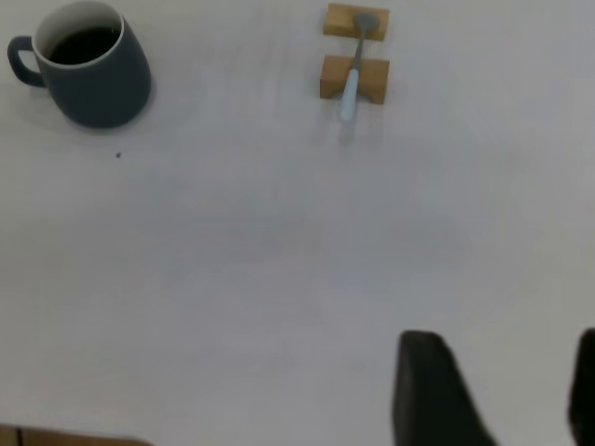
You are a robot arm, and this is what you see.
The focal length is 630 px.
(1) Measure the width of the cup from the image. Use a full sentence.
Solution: The cup measures 8.9 cm across.
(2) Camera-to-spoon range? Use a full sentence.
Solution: The picture puts the spoon at a depth of 61.4 cm.
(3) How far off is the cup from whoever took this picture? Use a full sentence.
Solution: The distance from the camera to the cup is 55.6 cm.
